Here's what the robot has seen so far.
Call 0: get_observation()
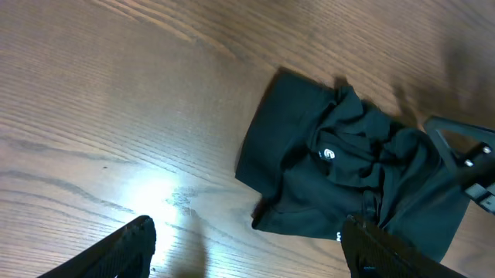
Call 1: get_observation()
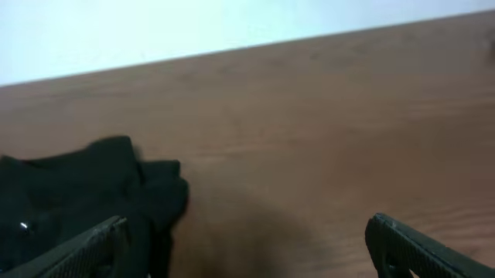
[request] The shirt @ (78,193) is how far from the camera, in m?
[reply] 0.260
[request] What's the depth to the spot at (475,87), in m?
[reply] 0.428
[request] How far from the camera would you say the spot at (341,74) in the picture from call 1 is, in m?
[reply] 0.489
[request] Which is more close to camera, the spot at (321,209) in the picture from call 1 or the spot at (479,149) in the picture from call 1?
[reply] spot at (321,209) in the picture from call 1
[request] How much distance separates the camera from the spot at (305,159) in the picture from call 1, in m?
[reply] 0.337
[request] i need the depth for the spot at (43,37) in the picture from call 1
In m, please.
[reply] 0.520
